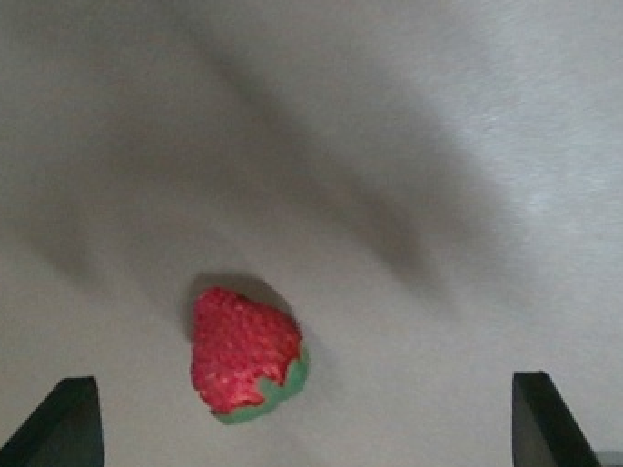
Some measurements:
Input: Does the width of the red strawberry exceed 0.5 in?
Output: yes
